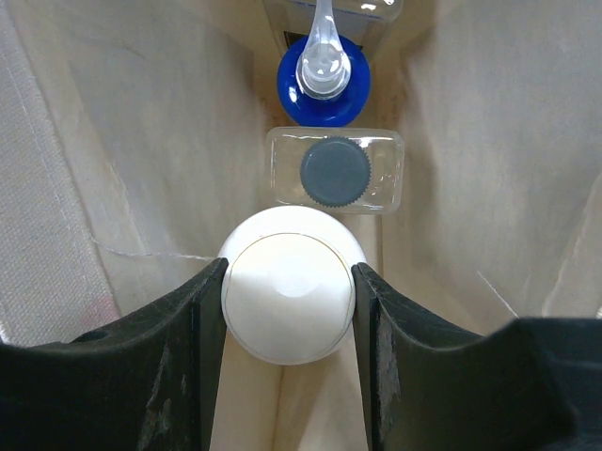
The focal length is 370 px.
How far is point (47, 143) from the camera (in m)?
0.102
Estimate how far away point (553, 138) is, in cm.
14.5
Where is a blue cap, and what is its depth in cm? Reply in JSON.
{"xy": [335, 166], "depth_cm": 17.9}
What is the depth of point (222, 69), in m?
0.231
